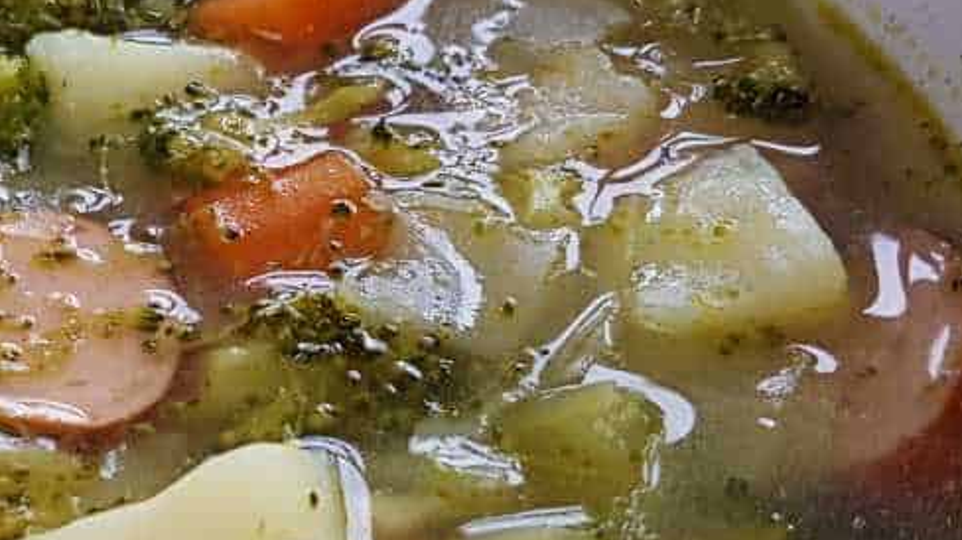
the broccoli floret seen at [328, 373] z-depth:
12 inches
